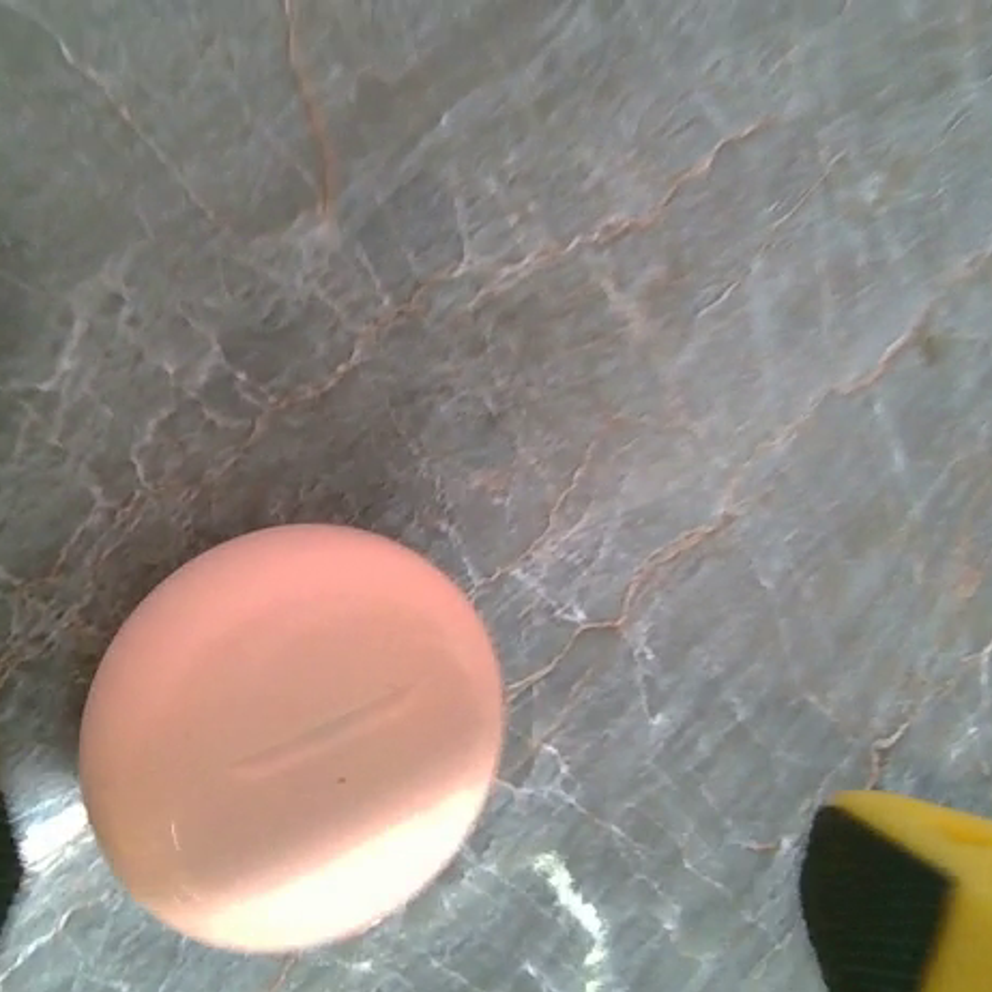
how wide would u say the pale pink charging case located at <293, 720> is 5 cm
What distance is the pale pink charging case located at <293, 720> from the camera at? Around 9 cm.
